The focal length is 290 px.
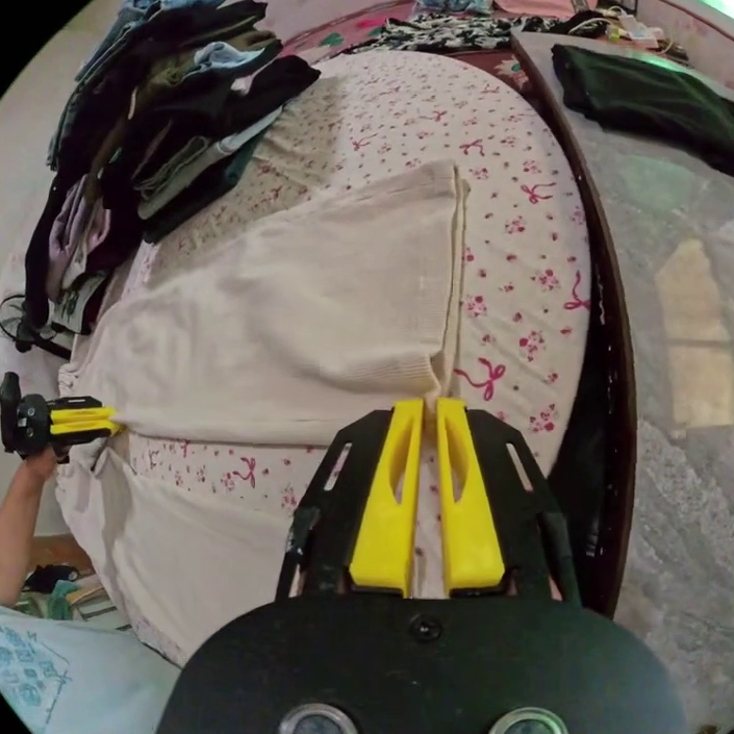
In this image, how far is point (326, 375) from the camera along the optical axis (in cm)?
20.3

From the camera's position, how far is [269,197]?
11.79 inches

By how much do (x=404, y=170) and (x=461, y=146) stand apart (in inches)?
2.21

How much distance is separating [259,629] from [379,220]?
0.812ft

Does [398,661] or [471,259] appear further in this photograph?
[471,259]

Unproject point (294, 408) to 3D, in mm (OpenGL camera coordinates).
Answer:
(-53, -29, -208)

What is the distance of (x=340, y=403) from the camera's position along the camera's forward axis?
0.634 ft

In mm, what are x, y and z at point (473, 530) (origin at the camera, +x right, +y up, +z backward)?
(25, -40, -61)

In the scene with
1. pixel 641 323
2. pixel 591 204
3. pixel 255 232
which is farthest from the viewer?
pixel 255 232

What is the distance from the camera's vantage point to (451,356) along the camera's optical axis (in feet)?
0.55

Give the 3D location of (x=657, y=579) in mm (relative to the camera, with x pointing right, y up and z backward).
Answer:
(143, -105, -70)

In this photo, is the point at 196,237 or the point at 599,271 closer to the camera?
the point at 599,271

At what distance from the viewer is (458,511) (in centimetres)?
6.6

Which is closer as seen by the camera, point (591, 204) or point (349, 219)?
point (591, 204)

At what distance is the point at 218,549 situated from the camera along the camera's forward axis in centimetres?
21.1

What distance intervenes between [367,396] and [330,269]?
4.25 inches

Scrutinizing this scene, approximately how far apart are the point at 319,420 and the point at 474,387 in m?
0.10

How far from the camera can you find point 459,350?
0.554ft

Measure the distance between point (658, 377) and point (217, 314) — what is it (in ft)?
1.15

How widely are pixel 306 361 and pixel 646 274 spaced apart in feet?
0.75

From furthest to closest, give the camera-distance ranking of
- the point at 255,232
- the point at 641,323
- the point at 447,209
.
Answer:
the point at 255,232 > the point at 447,209 > the point at 641,323

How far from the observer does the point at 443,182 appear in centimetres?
20.6

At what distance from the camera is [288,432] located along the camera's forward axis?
20.5 centimetres
